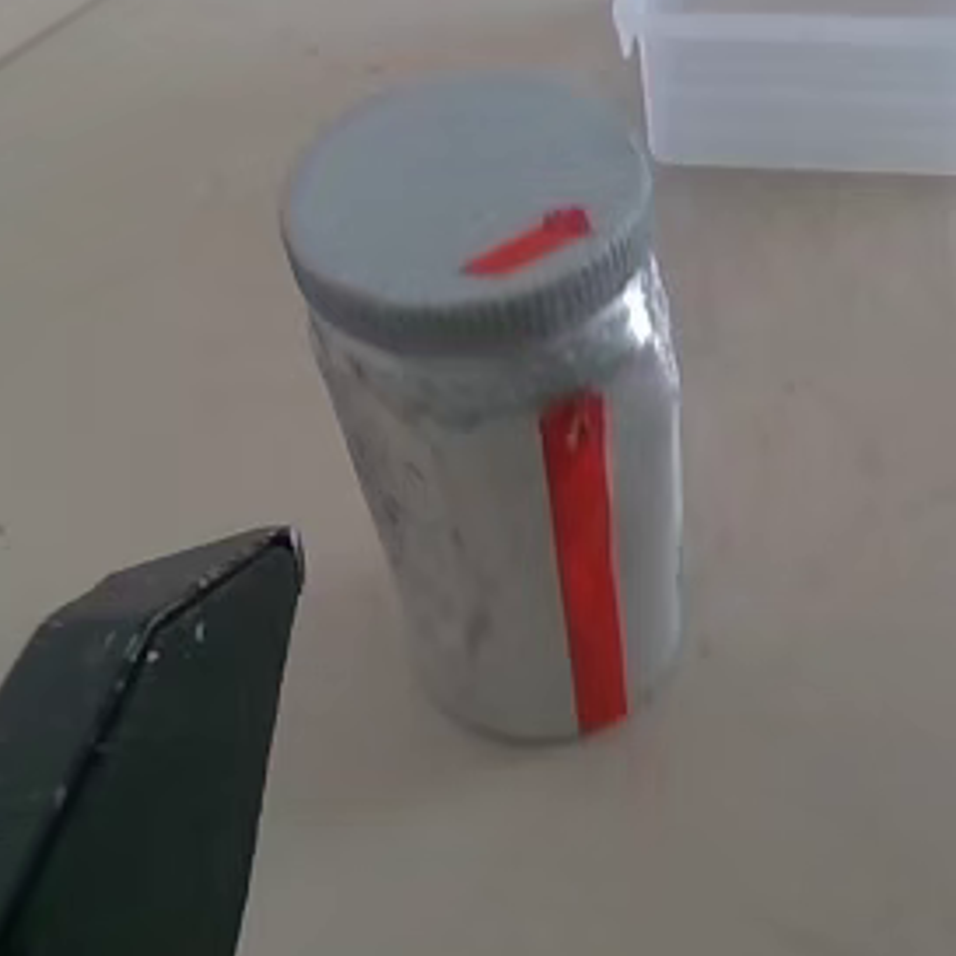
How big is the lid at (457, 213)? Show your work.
Actual size ≈ 4.6 cm
Edges: (285, 213), (649, 213)
Apparent size = 649 - 285 = 364 px
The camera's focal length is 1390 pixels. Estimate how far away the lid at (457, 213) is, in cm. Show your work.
Distance = focal length × actual size / apparent size = 1390 × 4.6 / 364 = 17.6 cm
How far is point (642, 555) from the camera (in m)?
0.214
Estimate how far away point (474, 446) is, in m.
0.183
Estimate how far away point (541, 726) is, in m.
0.234
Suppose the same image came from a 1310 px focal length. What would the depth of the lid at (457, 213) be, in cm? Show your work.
Distance = focal length × actual size / apparent size = 1310 × 4.6 / 364 = 16.6 cm
